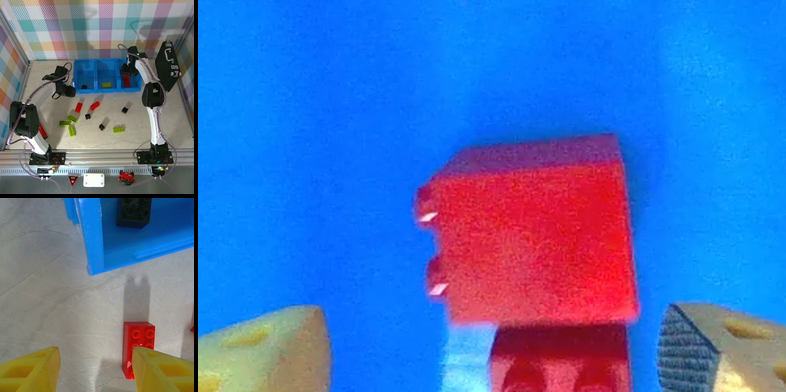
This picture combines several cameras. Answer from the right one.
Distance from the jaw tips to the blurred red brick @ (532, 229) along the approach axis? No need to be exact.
1 inch

